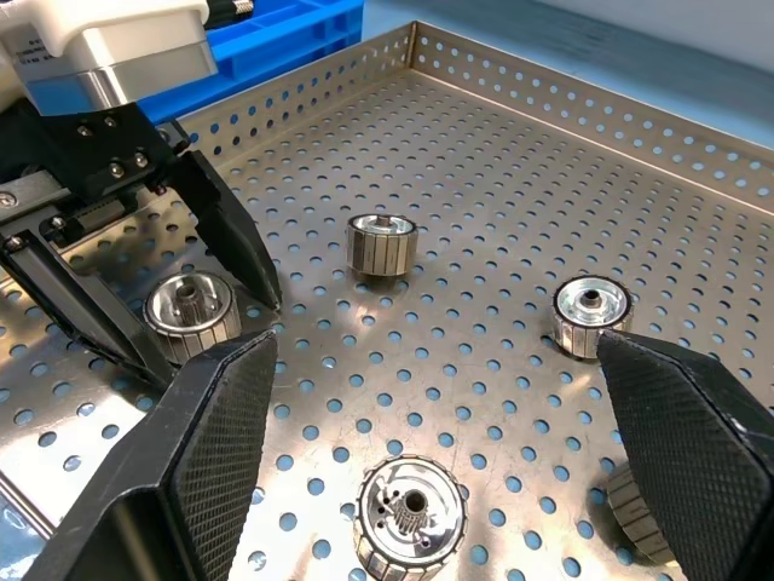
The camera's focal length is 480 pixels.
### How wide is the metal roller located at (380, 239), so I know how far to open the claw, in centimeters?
3.4cm.

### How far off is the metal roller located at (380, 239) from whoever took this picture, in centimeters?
23.0cm.

